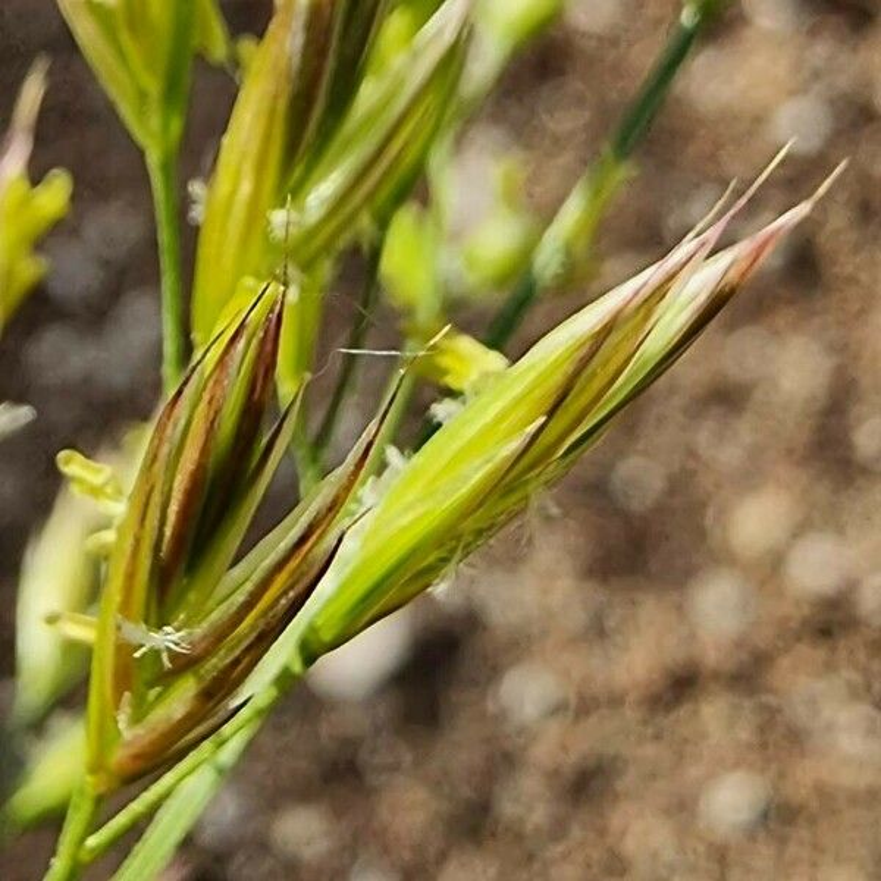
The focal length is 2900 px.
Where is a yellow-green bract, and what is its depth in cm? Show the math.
Location: (526, 433)
Opposite edges: (262, 680), (812, 200)
Span in pixels = √((812 − 262)² + (680 − 200)²) = 730 px
Real span ≈ 1.2 cm
Distance from the camera = focal length × real span ÷ span in pixels = 2900 × 1.2 ÷ 730 = 4.8 cm
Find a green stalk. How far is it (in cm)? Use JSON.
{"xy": [168, 265], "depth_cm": 5.5}
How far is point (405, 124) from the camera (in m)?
0.052
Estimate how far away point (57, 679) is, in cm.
6.2
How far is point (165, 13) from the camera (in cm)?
5.3
